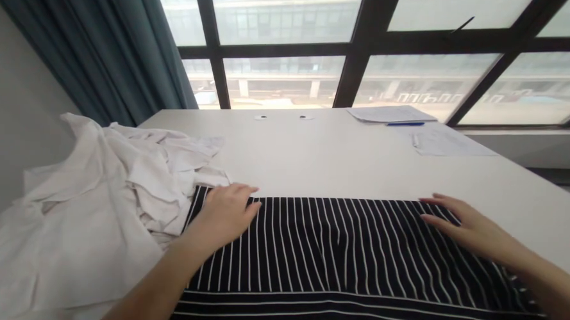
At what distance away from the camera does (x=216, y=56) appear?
1.219 m

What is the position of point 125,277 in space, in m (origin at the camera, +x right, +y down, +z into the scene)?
(-0.223, 0.219, 0.228)

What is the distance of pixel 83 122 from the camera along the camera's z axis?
436 mm

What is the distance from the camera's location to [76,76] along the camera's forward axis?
3.207ft

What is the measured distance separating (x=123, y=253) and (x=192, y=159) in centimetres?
29.8

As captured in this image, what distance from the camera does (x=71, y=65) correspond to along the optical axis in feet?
3.142

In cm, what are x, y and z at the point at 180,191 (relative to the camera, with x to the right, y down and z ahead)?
(-20.3, 8.0, 35.8)

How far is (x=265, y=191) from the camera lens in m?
0.440

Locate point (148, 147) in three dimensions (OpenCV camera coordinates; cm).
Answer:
(-32.4, -3.7, 44.6)

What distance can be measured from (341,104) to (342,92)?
95mm

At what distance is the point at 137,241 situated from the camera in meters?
0.265

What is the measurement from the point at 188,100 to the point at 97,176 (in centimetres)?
98.5

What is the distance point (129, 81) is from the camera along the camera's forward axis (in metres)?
1.075

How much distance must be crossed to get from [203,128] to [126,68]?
0.710 m

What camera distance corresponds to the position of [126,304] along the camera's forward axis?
14.9 centimetres

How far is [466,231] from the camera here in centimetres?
29.1

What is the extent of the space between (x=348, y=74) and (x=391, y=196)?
1.168 metres
